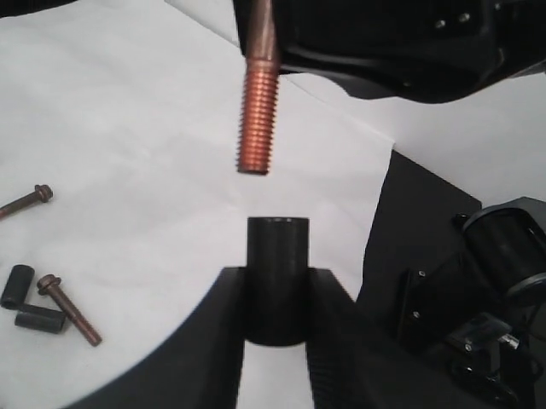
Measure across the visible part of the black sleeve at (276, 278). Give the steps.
Physical size ≈ 3.3 cm
Edge pixels: (276, 217), (276, 346)
Size in pixels = 346 - 217 = 129 px
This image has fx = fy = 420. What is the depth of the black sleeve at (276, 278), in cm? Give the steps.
Distance from the camera = focal length * physical size / size in pixels = 420 * 3.3 / 129 = 10.7 cm
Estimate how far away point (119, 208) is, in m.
0.451
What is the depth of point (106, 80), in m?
0.584
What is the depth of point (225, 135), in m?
0.605
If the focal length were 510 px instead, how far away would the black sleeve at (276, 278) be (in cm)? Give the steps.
Distance from the camera = focal length * physical size / size in pixels = 510 * 3.3 / 129 = 13.0 cm
